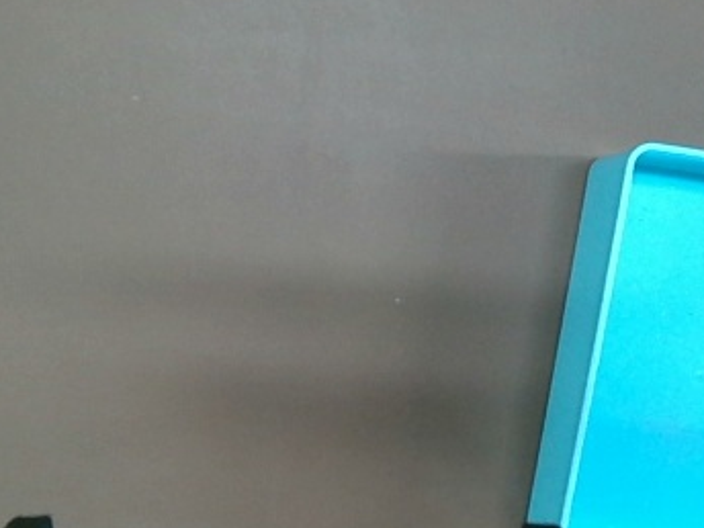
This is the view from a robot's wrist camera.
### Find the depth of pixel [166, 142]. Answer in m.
about 0.564 metres

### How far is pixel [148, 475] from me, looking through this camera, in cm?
about 59.9 centimetres

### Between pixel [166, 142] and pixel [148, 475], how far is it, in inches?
about 9.9 inches

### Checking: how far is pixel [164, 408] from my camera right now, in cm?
about 59.2 centimetres

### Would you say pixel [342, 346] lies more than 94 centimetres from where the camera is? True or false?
false

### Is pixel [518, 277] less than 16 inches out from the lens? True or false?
false

